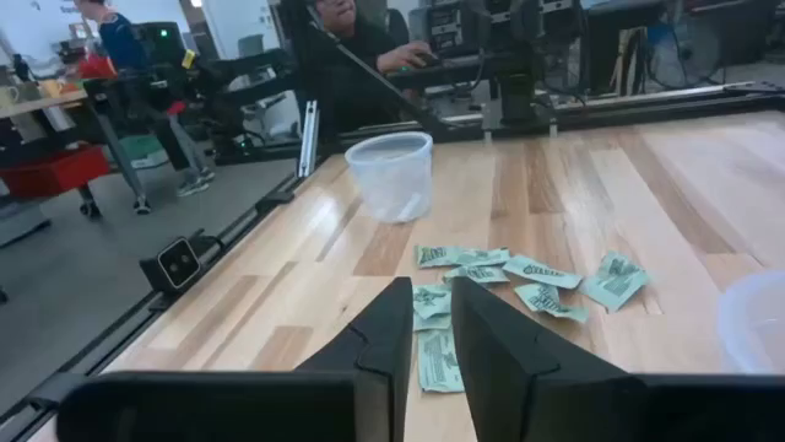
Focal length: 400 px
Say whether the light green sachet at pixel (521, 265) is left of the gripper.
no
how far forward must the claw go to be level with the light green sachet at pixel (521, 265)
0.225m
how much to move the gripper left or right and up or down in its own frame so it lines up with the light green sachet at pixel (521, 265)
right 0.104m, down 0.105m
